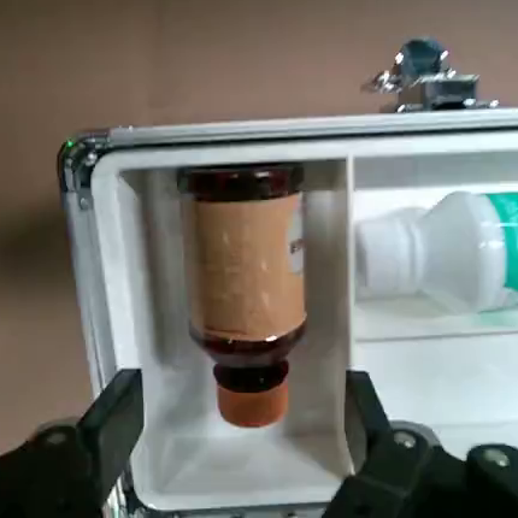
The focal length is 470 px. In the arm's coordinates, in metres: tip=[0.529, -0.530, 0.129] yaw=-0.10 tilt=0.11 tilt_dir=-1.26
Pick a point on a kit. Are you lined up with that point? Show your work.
Kit: pixel (227, 493)
Going straight down, the gripper lands at: (246, 370)
Error right in the picture ≈ -0.008 m
Error up in the picture ≈ -0.056 m
Picture right, in the arm's axes = (cos(yaw), sin(yaw)) = (cos(-0.10), sin(-0.10)) = (0.995, -0.100)
Picture up, in the arm's axes = (-sin(yaw), cos(yaw)) = (0.100, 0.995)
Move = error right × picture right + error up × picture up = -0.008 × (0.995, -0.100) + (-0.056) × (0.100, 0.995) = (-0.014, -0.055) m
New position = tip + move = (0.529, -0.530) + (-0.014, -0.055) = (0.515, -0.585) m
Distance to move = √((-0.014)² + (-0.055)²) = 0.057 m
Lined up (within 0.02 m)? 0.057 ≥ 0.02, so no
